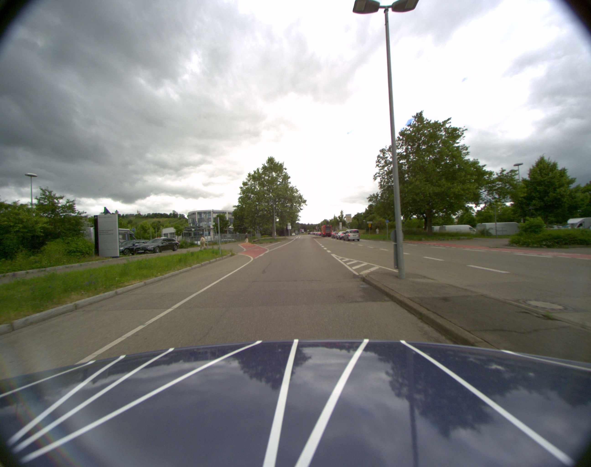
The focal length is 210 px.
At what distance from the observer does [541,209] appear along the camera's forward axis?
27.2 meters

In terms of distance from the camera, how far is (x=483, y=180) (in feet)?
80.1

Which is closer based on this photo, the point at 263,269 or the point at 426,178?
the point at 263,269

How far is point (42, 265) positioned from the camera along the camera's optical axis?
990cm

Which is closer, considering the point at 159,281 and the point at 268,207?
the point at 159,281

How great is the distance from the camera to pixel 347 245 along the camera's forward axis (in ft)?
80.1

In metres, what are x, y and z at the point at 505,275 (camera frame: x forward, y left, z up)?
(7.33, -7.36, -1.39)

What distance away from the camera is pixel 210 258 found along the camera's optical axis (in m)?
13.3

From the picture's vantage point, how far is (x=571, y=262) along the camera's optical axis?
9.16 metres

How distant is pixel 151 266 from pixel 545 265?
58.7 feet

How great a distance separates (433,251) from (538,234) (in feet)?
25.9

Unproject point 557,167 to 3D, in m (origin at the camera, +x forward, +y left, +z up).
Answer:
(26.68, -33.49, 8.84)

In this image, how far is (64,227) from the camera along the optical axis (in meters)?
13.0

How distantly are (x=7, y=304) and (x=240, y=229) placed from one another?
176 feet

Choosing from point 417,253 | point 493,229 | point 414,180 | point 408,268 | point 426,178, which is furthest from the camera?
point 493,229

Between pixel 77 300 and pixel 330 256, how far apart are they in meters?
12.3

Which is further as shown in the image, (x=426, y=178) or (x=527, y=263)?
(x=426, y=178)

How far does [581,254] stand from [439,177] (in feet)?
62.7

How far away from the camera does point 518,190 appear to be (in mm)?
28079

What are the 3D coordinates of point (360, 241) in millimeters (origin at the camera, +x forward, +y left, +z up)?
(30684, -9425, -891)

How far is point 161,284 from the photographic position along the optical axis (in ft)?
24.6

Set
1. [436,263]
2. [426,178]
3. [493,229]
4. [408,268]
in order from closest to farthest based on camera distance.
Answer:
1. [408,268]
2. [436,263]
3. [426,178]
4. [493,229]

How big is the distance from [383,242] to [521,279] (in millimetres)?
21023
